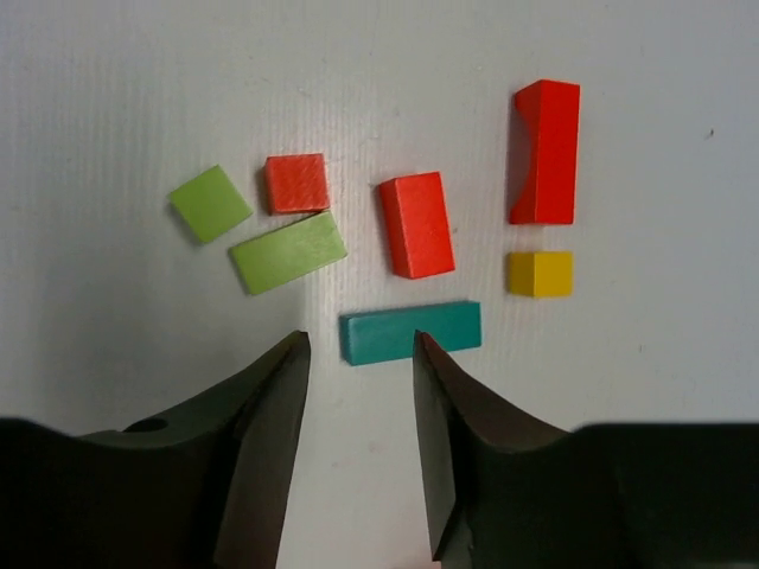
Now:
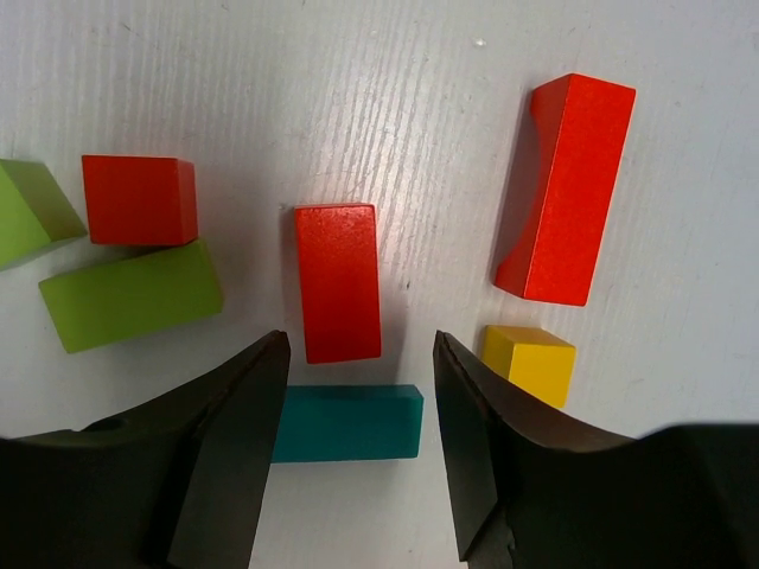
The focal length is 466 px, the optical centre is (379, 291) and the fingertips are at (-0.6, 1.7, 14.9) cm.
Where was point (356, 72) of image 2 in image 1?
[406, 95]
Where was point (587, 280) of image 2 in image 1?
[571, 208]
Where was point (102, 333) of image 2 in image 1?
[273, 279]
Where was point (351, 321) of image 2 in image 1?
[433, 249]
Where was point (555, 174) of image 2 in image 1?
[542, 142]
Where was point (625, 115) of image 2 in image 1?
[576, 103]
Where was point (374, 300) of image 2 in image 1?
[446, 233]
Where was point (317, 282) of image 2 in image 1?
[409, 226]
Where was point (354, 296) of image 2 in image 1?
[433, 233]
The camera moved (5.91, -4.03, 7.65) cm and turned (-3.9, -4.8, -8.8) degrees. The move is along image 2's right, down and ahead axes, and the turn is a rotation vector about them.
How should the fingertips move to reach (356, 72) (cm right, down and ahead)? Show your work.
Same point in image 1: (406, 95)
Lens distortion: small
Corrected for the turn = (406, 95) rotated by (3.9, 4.8, 8.8) degrees = (480, 64)
Parallax in x = 480 − 356 = 124 px
Pixels from centre = 480 − 379 = 101 px
Depth = (focal length × move right − pixels from centre × move ahead) ÷ parallax = (466 × 5.91 − 101 × 7.65) ÷ 124 = (2754.06 − 772.65) ÷ 124 = 1981.41 ÷ 124 = 16.0 cm
Right of the camera = (x − centre x) × depth ÷ focal length = (356 − 379) × 16.0 ÷ 466 = -0.8 cm
Down from the camera = (y − centre y) × depth ÷ focal length = (72 − 291) × 16.0 ÷ 466 = -7.5 cm
Offset = (right, down, depth) − fingertips = (-0.8, -7.5, 16.0) − (-0.6, 1.7, 14.9) = (-0.2, -9.2, 1.1) cm
Between the fingers? no
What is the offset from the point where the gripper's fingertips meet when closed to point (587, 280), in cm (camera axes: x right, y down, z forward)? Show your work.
Same point in image 1: (571, 208)
Lens distortion: small
Corrected for the turn = (571, 208) rotated by (3.9, 4.8, 8.8) degrees = (635, 206)
Parallax in y = 206 − 280 = -74 px
Pixels from centre = 206 − 291 = -85 px
Depth = (focal length × move down − pixels from centre × move ahead) ÷ parallax = (466 × (-4.03) − (-85) × 7.65) ÷ (-74) = (-1877.98 − (-650.25)) ÷ (-74) = -1227.73 ÷ (-74) = 16.6 cm
Right of the camera = (x − centre x) × depth ÷ focal length = (587 − 379) × 16.6 ÷ 466 = 7.4 cm
Down from the camera = (y − centre y) × depth ÷ focal length = (280 − 291) × 16.6 ÷ 466 = -0.4 cm
Offset = (right, down, depth) − fingertips = (7.4, -0.4, 16.6) − (-0.6, 1.7, 14.9) = (8.0, -2.1, 1.7) cm
Between the fingers? no
